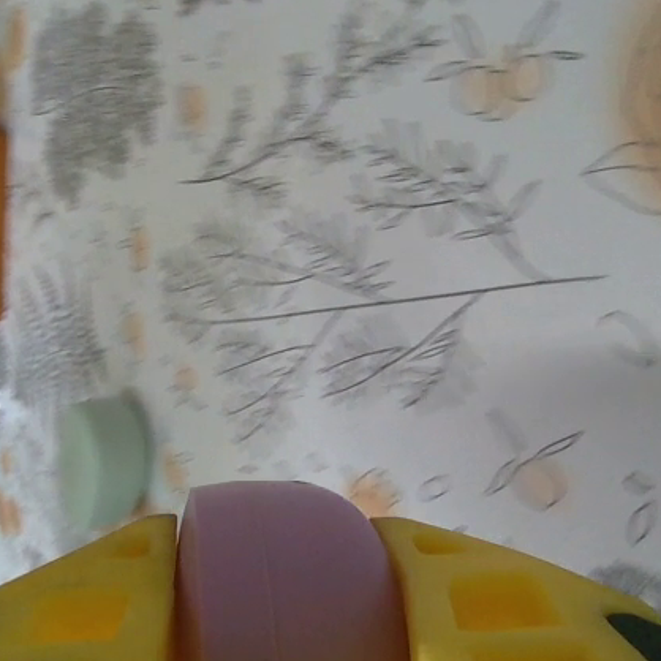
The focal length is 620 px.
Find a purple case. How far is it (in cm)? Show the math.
Pixel: (277, 585)
Edges: (176, 589), (397, 589)
Span in the image = 397 - 176 = 221 px
Real span ≈ 2.7 cm
Depth = focal length × real span / span in the image = 620 × 2.7 / 221 = 7.6 cm
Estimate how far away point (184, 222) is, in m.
0.210
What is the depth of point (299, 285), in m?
0.168
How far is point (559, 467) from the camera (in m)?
0.116
